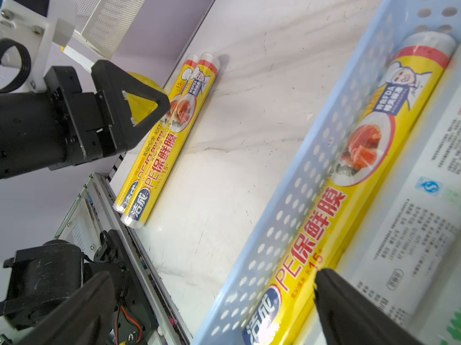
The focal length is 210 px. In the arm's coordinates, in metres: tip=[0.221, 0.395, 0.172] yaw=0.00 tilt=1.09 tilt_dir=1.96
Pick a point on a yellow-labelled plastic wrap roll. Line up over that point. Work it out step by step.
Yellow-labelled plastic wrap roll: pixel (282, 311)
Going straight down, the gripper lands at: (293, 284)
Error right in the image: about -0.012 m
Error up in the image: about -0.018 m
Image right, in the arm's axes = (cos(yaw), sin(yaw)) = (cos(0.00), sin(0.00)) = (1.000, 0.000)
Image up, in the arm's axes = (-sin(yaw), cos(yaw)) = (0.000, 1.000)
Move = error right * image right + error up * image up = -0.012 * (1.000, 0.000) + (-0.018) * (0.000, 1.000) = (-0.012, -0.018) m
New position = tip + move = (0.221, 0.395) + (-0.012, -0.018) = (0.209, 0.377) m
Distance to move = sqrt((-0.012)^2 + (-0.018)^2) = 0.022 m
Lined up to begin with (within 0.02 m)? 0.022 >= 0.02, so no
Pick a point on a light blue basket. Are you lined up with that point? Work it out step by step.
Light blue basket: pixel (460, 5)
Going straight down, the gripper lands at: (293, 284)
Error right in the image: about 0.162 m
Error up in the image: about 0.171 m
Image right, in the arm's axes = (cos(yaw), sin(yaw)) = (cos(0.00), sin(0.00)) = (1.000, 0.000)
Image up, in the arm's axes = (-sin(yaw), cos(yaw)) = (0.000, 1.000)
Move = error right * image right + error up * image up = 0.162 * (1.000, 0.000) + 0.171 * (0.000, 1.000) = (0.162, 0.171) m
New position = tip + move = (0.221, 0.395) + (0.162, 0.171) = (0.383, 0.566) m
Distance to move = sqrt(0.162^2 + 0.171^2) = 0.236 m
Lined up (within 0.02 m)? 0.236 >= 0.02, so no
